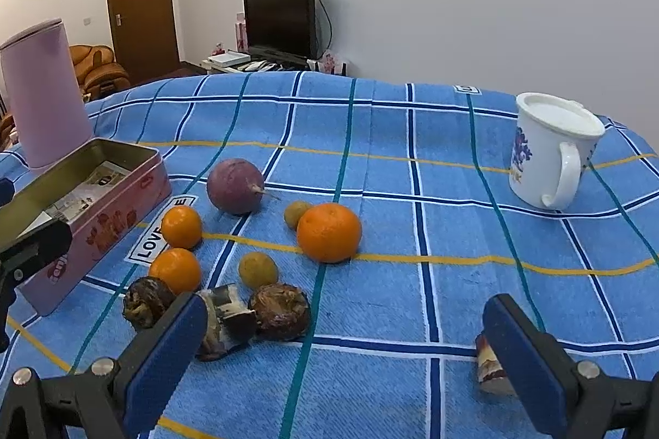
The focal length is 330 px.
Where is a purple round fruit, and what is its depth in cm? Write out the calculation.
Pixel: (234, 186)
Opposite edges: (226, 213), (244, 159)
Size in pixels = √((244 - 226)² + (213 - 159)²) = 57 px
Real size ≈ 4.9 cm
Distance = focal length × real size / size in pixels = 330 × 4.9 / 57 = 28.4 cm
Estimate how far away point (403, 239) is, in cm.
26.8
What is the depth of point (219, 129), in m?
0.420
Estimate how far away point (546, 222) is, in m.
0.282
